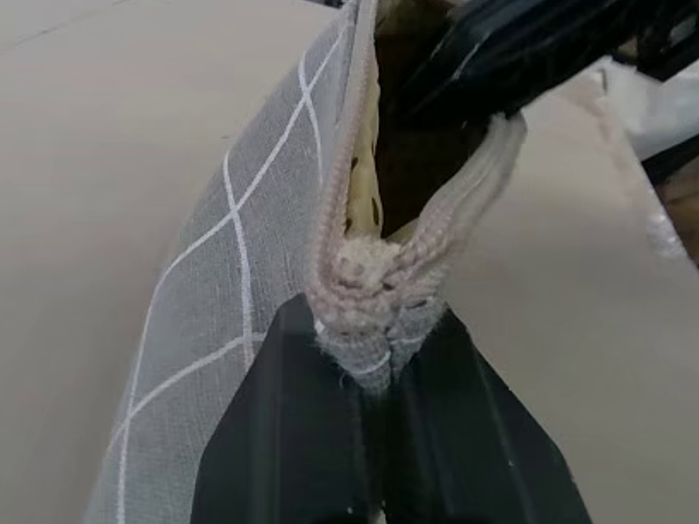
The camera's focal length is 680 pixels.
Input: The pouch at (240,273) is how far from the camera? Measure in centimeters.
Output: 12.6
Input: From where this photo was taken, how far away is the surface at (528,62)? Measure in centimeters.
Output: 16.3
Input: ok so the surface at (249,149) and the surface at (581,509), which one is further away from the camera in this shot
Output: surface at (249,149)
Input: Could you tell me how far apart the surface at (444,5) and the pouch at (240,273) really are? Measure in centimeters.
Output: 9.1
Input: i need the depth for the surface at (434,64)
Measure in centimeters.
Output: 16.6
